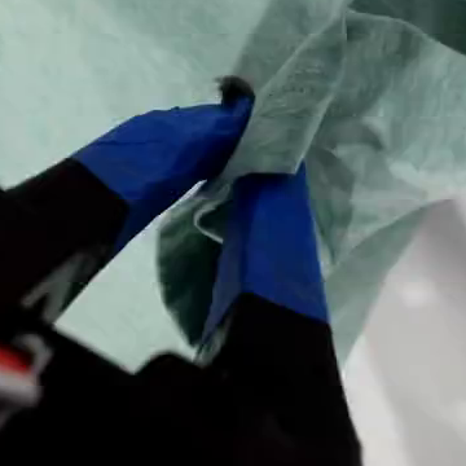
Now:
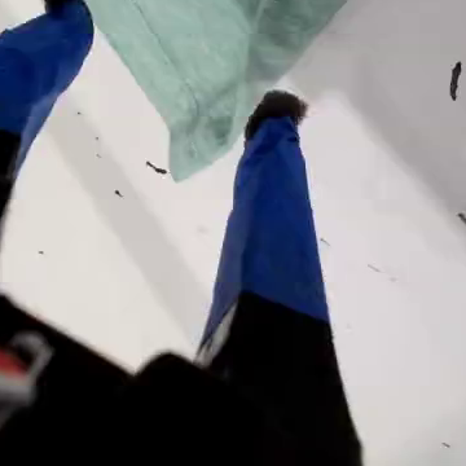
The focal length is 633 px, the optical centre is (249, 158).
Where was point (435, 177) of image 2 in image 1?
out of view
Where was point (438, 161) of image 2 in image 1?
out of view
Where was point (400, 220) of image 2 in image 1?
out of view
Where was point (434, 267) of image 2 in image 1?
out of view
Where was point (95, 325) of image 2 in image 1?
out of view
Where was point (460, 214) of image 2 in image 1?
out of view
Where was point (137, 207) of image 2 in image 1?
out of view
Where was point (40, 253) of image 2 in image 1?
out of view
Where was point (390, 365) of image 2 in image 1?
out of view
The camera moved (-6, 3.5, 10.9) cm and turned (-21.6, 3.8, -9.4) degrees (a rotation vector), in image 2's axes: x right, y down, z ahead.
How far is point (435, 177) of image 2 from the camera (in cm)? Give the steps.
Match in image 1: out of view, so can't triangulate
Depth by eye: about 20.4 cm
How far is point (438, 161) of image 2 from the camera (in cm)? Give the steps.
Match in image 1: out of view, so can't triangulate
Depth by eye: about 20.0 cm
